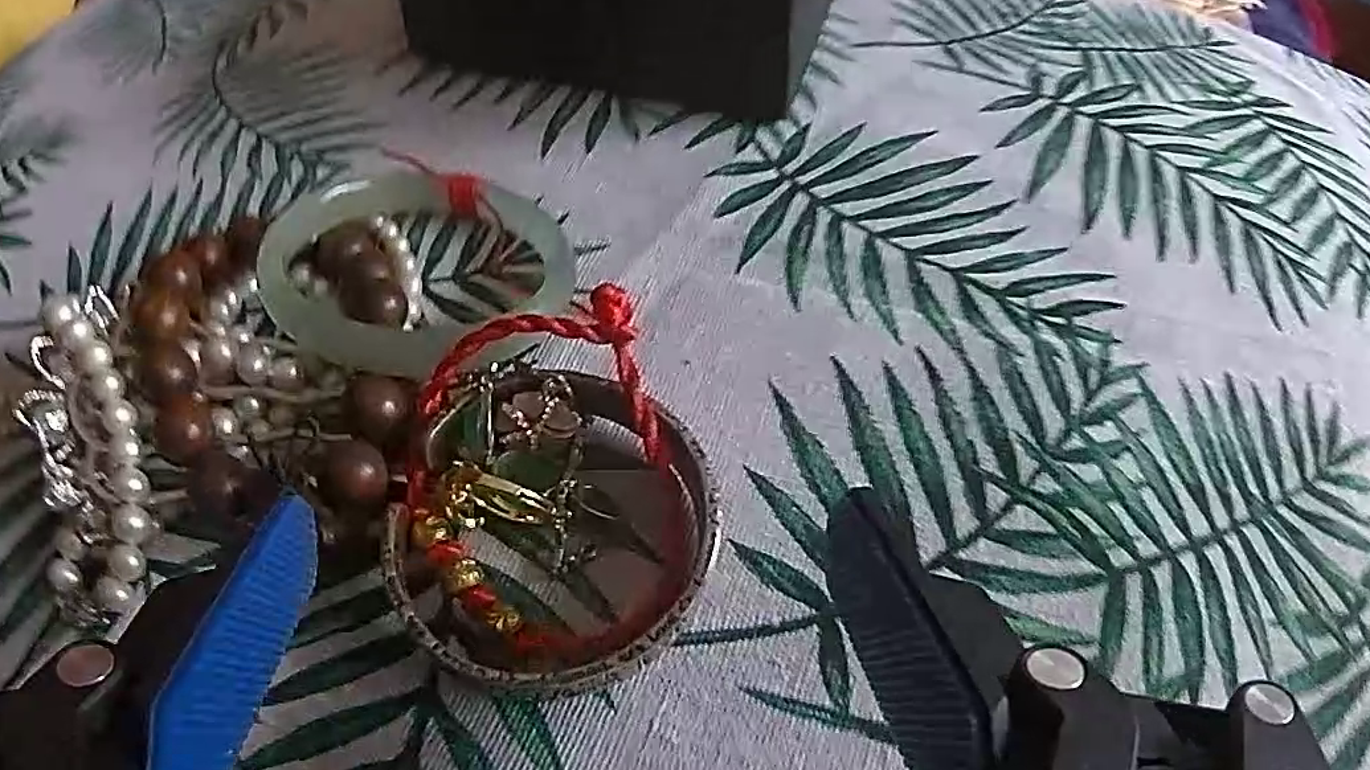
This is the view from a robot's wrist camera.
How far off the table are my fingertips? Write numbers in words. fifteen millimetres
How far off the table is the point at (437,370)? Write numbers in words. seventeen millimetres
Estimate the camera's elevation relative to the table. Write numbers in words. one hundred thirty-three millimetres
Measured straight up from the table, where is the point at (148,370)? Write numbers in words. twenty-four millimetres
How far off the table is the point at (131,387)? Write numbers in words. twenty millimetres
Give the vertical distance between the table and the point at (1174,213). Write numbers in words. zero millimetres
